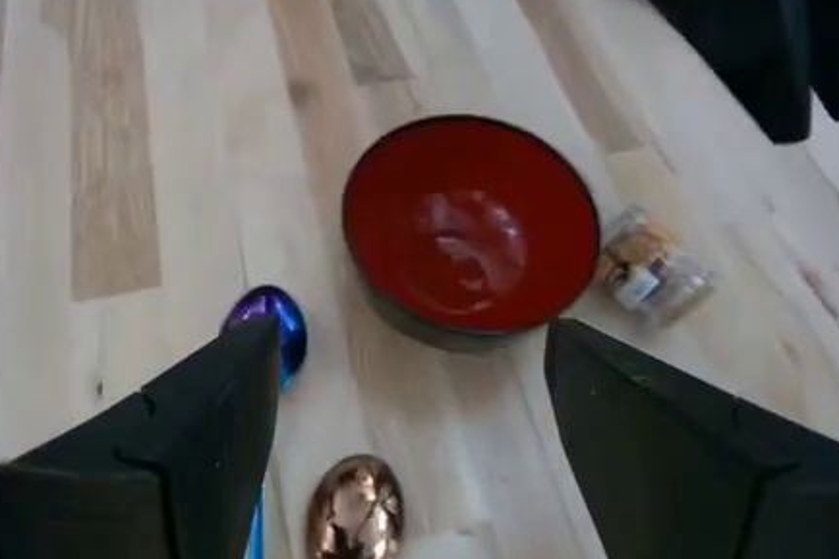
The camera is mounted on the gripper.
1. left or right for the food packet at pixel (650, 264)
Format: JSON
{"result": "right"}
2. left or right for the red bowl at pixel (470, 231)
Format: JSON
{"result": "right"}
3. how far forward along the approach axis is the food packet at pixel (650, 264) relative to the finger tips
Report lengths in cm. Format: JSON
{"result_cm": 19.8}
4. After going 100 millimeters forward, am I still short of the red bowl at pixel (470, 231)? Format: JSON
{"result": true}
